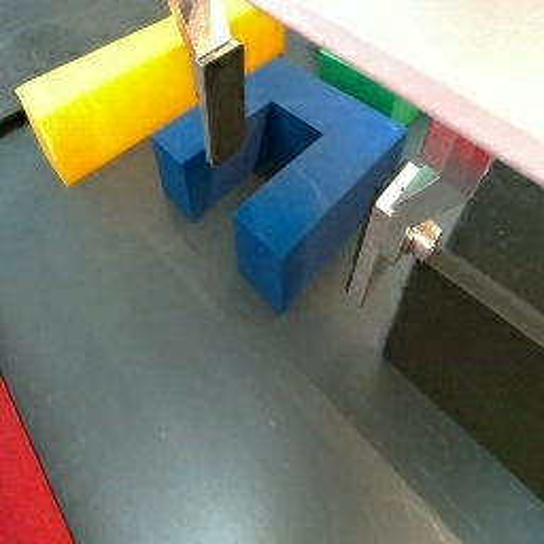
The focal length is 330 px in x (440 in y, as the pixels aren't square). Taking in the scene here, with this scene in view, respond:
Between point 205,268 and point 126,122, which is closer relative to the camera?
point 205,268

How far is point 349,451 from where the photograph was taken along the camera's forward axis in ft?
0.414

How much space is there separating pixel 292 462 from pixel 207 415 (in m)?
0.036

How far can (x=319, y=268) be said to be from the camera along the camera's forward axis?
0.551ft

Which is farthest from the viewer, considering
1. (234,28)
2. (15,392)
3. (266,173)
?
(234,28)

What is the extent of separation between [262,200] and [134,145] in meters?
0.126

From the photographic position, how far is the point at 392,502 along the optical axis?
117 millimetres

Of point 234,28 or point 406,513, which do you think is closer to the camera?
point 406,513

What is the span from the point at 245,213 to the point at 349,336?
0.206ft

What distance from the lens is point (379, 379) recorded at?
0.140 meters

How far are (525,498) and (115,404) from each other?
0.156 meters

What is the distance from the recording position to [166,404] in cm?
13.7

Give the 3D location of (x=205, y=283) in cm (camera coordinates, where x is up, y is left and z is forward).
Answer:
(-0.3, 3.1, 16.8)

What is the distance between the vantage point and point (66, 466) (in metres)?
0.126

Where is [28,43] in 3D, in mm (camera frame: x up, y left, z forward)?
(129, 176, 246)

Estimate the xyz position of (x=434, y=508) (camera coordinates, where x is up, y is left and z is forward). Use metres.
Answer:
(-0.062, -0.059, 0.116)

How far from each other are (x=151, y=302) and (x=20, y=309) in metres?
0.066

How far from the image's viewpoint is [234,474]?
4.83 inches

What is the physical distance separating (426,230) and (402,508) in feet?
0.241

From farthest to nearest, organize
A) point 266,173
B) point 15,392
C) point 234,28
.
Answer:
point 234,28
point 266,173
point 15,392

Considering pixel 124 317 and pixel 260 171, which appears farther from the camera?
pixel 260 171

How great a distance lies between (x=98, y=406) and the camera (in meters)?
0.137

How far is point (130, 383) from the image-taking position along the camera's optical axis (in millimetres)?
142
